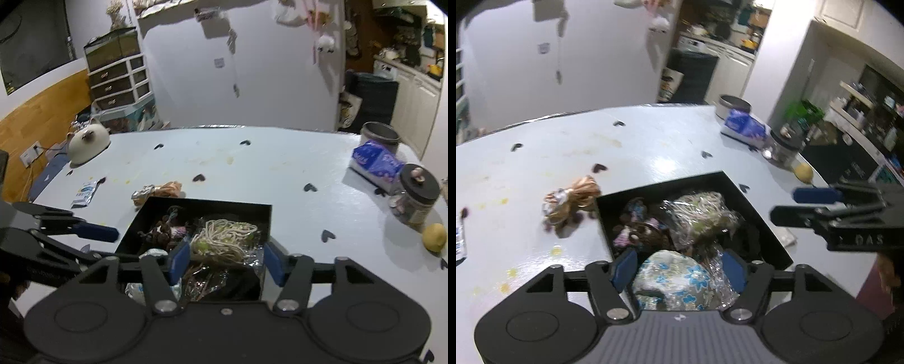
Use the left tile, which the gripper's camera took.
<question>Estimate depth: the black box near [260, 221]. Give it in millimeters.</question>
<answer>Around 292mm.</answer>
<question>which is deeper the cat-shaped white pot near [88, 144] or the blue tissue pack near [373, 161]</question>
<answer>It's the cat-shaped white pot.</answer>
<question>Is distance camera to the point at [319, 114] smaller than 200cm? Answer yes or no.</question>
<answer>Yes</answer>
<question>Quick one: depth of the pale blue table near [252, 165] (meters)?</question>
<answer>Its depth is about 0.463m.</answer>
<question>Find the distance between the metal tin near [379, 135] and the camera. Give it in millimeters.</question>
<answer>Roughly 415mm.</answer>
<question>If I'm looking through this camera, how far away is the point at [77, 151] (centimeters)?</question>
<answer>I'd estimate 56.3cm.</answer>
